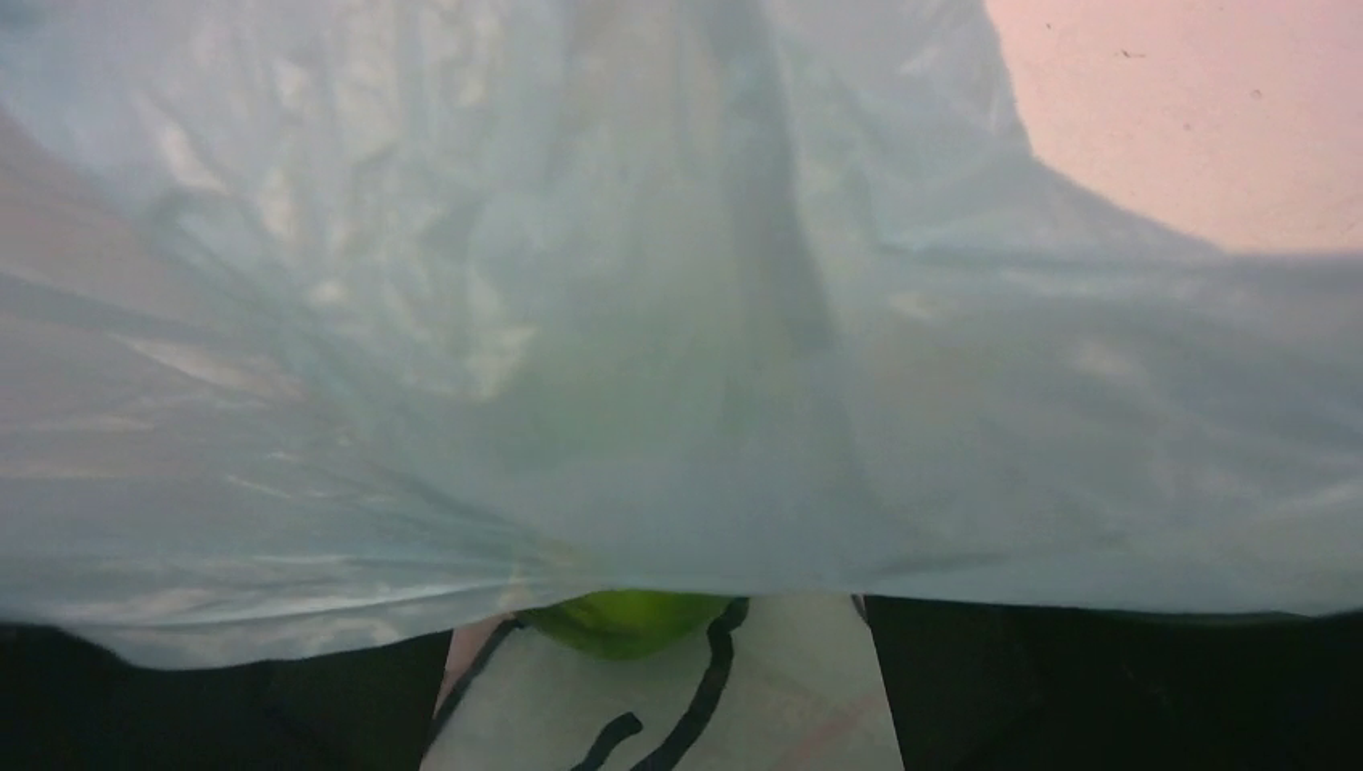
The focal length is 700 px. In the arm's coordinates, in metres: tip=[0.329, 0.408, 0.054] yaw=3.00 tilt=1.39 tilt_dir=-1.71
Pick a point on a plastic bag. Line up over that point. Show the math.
Plastic bag: at (627, 297)
Spot straight below the gripper: (664, 510)
Gap right in the image ≈ -0.011 m
Gap up in the image ≈ 0.064 m
Image right, in the arm's axes = (cos(yaw), sin(yaw)) = (cos(3.00), sin(3.00)) = (-0.990, 0.141)
Image up, in the arm's axes = (-sin(yaw), cos(yaw)) = (-0.141, -0.990)
Move = gap right · image right + gap up · image up = -0.011 · (-0.990, 0.141) + 0.064 · (-0.141, -0.990) = (0.002, -0.065) m
New position = tip + move = (0.329, 0.408) + (0.002, -0.065) = (0.331, 0.343) m
Length of the move = √(0.002² + (-0.065)²) = 0.065 m
Lined up before the move (within 0.02 m)? 0.065 ≥ 0.02, so no
